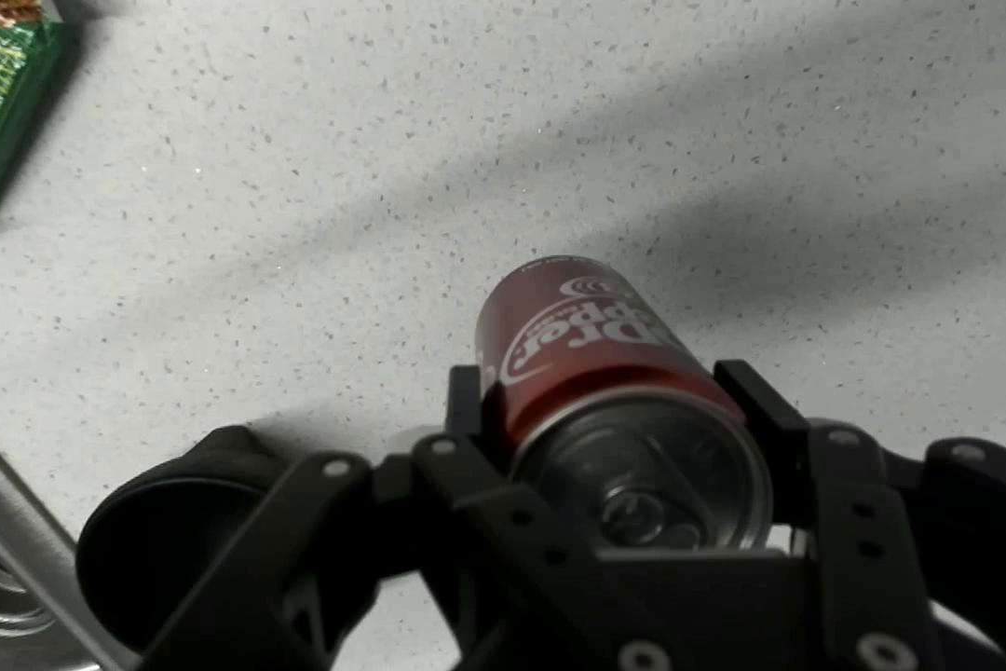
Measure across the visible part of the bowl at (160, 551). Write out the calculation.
True size ≈ 9.0 cm
Opposite edges: (94, 613), (225, 445)
Apparent size = √((225 − 94)² + (613 − 445)²) = 213 px
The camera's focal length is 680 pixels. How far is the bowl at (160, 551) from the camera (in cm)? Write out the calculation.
Distance from the camera = focal length × true size / apparent size = 680 × 9.0 / 213 = 28.7 cm
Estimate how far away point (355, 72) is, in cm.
27.0
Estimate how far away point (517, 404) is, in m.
0.14
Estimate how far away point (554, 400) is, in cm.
13.2
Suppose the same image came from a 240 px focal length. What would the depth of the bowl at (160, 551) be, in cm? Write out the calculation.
Distance from the camera = focal length × true size / apparent size = 240 × 9.0 / 213 = 10.1 cm
